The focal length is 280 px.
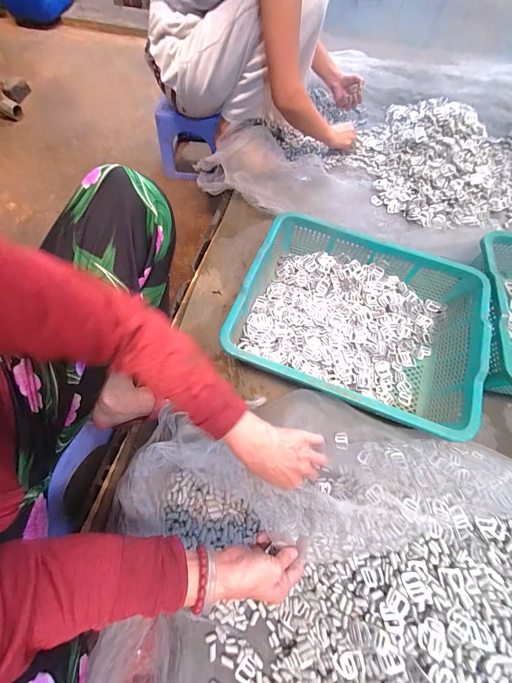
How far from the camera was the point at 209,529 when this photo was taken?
18.41 inches

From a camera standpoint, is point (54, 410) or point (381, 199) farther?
point (381, 199)

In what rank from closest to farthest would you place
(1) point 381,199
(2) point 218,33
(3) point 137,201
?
(3) point 137,201 < (2) point 218,33 < (1) point 381,199

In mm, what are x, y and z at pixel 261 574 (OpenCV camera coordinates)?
(7, 280, 334)

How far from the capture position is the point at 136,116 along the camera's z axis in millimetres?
1207

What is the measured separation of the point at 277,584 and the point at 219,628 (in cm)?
21.4

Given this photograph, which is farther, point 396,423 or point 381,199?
point 381,199

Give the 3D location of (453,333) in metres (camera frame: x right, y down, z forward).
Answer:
(0.444, -0.018, 0.624)

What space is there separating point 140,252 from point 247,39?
689mm

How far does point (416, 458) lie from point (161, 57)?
1096 mm

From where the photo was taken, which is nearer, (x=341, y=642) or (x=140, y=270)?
(x=140, y=270)

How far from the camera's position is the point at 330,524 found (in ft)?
1.617

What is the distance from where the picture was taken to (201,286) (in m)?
0.692

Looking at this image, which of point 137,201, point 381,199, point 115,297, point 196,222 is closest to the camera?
point 115,297

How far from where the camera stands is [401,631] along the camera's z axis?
15.22 inches

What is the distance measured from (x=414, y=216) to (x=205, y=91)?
68.0 cm

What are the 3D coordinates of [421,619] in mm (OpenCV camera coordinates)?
(234, 393, 392)

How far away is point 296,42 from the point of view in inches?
23.70

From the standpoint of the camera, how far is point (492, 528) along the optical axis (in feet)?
1.526

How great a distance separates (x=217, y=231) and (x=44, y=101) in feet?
3.911

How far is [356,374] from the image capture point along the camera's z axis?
588 millimetres

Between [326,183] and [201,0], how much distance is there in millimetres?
503

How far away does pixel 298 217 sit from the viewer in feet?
2.099
